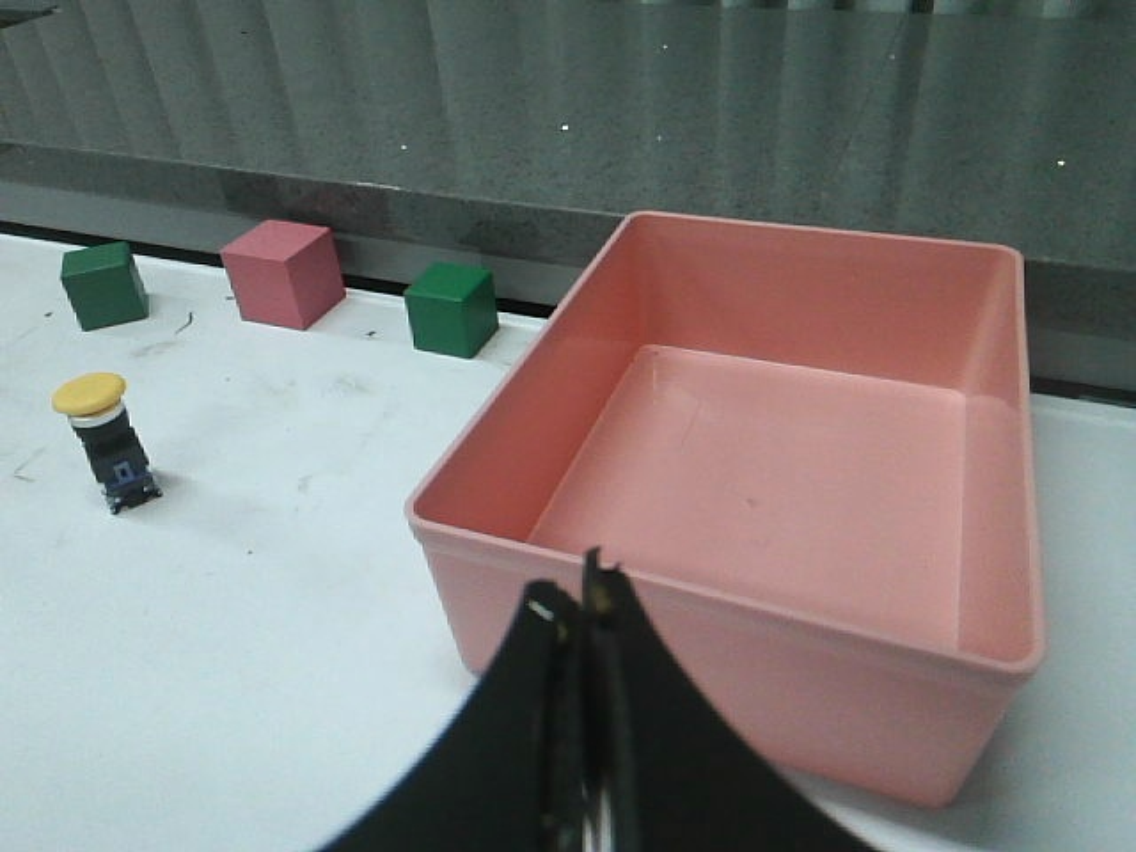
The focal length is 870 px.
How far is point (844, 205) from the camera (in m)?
0.595
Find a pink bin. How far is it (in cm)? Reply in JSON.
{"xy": [746, 666], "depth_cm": 33.4}
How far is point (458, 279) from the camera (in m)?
0.634
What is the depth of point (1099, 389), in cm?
56.0
